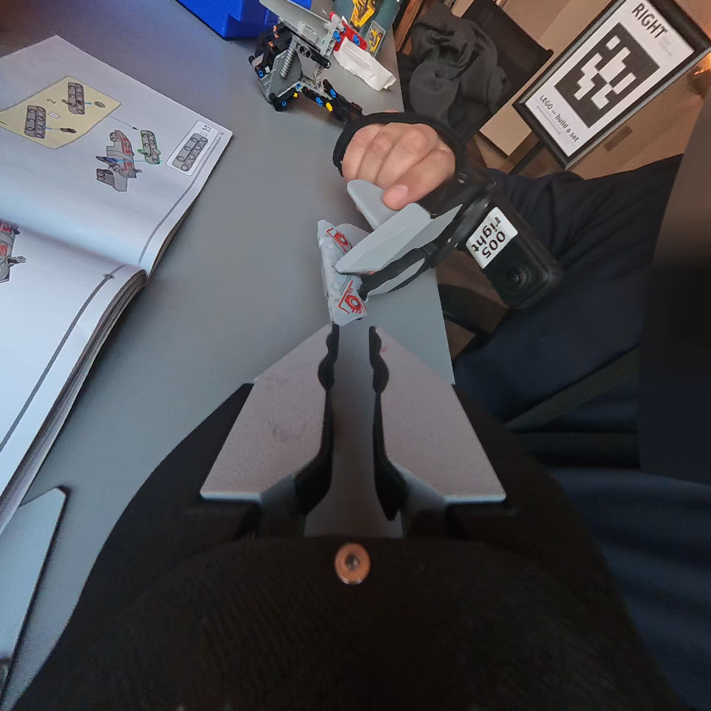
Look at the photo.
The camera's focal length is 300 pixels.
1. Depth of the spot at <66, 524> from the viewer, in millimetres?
108 mm
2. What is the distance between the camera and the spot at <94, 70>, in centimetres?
22.5 cm
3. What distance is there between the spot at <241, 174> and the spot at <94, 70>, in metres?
0.120 m
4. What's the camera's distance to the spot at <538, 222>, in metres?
0.357 m
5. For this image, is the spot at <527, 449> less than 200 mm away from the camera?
No
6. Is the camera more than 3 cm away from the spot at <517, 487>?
Yes
